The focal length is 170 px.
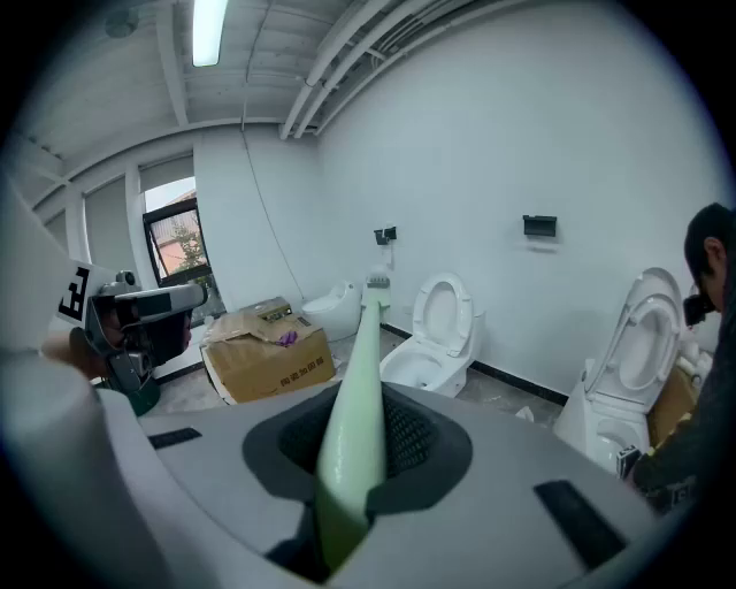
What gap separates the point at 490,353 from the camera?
106.4cm

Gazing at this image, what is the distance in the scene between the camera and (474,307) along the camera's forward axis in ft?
2.79

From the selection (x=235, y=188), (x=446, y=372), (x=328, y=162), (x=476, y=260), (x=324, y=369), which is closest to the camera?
(x=446, y=372)

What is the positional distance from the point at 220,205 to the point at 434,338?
2414 millimetres

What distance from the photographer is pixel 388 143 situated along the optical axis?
1.17m

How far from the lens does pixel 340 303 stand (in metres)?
1.78

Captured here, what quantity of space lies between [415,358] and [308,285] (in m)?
1.72

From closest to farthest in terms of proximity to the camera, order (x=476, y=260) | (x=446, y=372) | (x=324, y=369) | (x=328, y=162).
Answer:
(x=446, y=372) → (x=476, y=260) → (x=324, y=369) → (x=328, y=162)

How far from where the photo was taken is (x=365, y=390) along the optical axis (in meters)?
0.09

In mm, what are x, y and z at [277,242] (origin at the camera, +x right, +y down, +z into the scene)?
(-1058, -681, 1942)

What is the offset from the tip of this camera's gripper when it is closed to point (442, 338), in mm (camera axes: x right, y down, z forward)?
(447, 179, 818)

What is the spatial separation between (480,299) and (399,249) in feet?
2.55

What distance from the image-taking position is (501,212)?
77.9 centimetres

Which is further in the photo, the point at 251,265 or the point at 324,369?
the point at 251,265

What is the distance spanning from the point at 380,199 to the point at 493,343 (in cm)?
150.2

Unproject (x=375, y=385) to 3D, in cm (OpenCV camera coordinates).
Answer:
(0.7, 5.2, 9.7)

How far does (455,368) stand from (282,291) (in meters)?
2.02

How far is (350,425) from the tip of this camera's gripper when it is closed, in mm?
34

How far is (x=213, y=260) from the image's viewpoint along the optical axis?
5.022 feet

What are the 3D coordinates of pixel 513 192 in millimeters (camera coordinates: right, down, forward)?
(812, -574, 689)

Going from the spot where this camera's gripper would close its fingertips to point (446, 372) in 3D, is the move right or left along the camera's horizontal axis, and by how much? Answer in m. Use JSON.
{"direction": "right", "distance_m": 0.421}

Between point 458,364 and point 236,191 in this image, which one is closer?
point 458,364

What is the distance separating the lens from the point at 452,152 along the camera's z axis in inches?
33.43

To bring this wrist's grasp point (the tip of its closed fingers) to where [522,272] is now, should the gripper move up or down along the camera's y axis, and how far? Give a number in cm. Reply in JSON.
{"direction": "up", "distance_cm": 20.1}

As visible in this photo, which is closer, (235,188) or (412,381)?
(412,381)

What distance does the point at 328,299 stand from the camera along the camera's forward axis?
1919 mm

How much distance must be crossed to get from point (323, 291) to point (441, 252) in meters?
1.70
